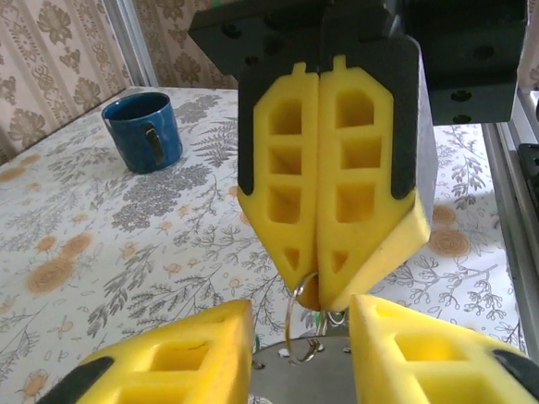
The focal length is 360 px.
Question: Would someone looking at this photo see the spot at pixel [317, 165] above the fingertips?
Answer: Yes.

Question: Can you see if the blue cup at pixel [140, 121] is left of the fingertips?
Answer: Yes.

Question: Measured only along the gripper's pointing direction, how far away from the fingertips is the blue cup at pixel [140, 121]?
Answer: 365 mm.

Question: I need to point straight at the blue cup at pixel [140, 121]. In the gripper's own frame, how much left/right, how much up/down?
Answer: 196 mm to the left, then 55 mm down.

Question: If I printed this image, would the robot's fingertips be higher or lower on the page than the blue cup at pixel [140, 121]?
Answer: Lower.

